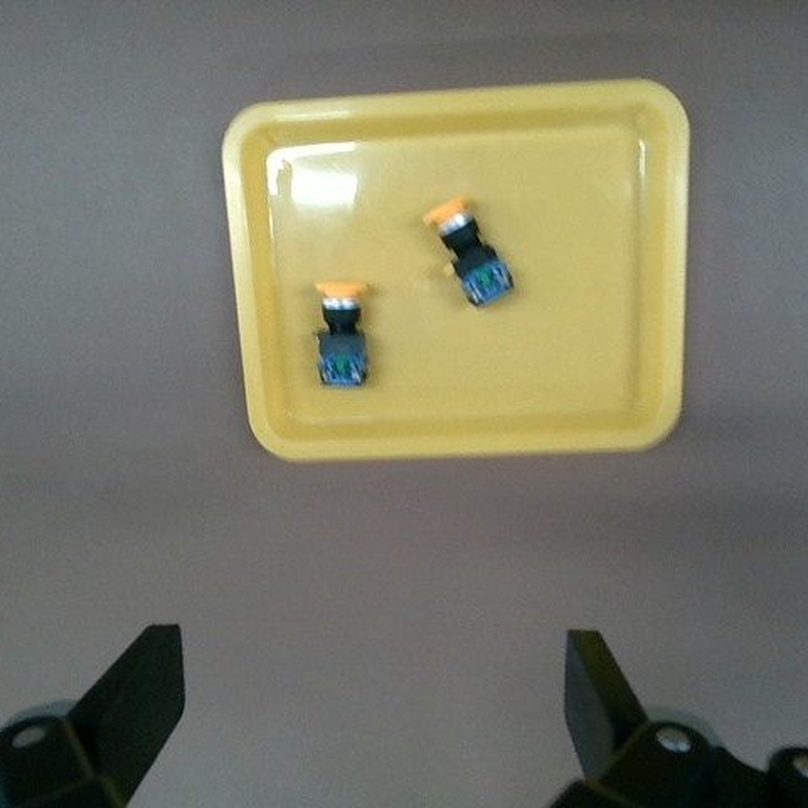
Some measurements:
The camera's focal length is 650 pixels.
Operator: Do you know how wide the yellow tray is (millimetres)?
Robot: 338 mm.
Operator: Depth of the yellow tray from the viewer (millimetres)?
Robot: 508 mm.
